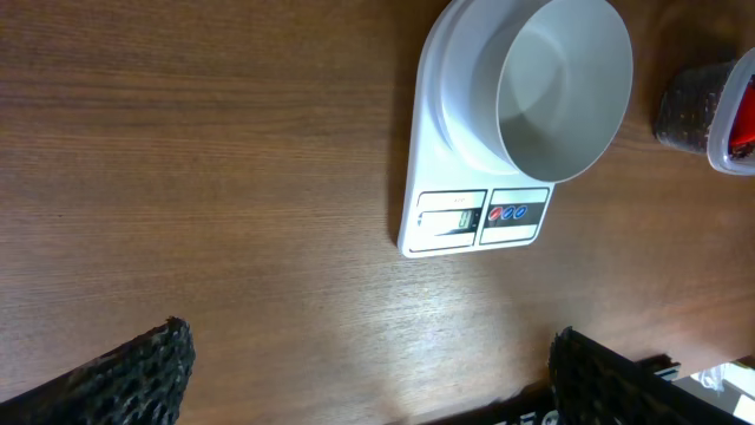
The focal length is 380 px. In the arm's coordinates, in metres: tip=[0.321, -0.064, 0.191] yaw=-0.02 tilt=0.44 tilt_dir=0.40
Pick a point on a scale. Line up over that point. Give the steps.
Scale: pixel (476, 204)
Going straight down, the gripper lands at: (265, 185)
Error right in the picture ≈ 0.173 m
Error up in the picture ≈ -0.026 m
Picture right, in the arm's axes = (cos(yaw), sin(yaw)) = (cos(-0.02), sin(-0.02)) = (1.000, -0.020)
Picture up, in the arm's axes = (-sin(yaw), cos(yaw)) = (0.020, 1.000)
Move = error right * picture right + error up * picture up = 0.173 * (1.000, -0.020) + (-0.026) * (0.020, 1.000) = (0.172, -0.029) m
New position = tip + move = (0.321, -0.064) + (0.172, -0.029) = (0.493, -0.093) m
Length of the move = sqrt(0.172^2 + (-0.029)^2) = 0.174 m
Lined up before the move (within 0.02 m)? 0.174 >= 0.02, so no
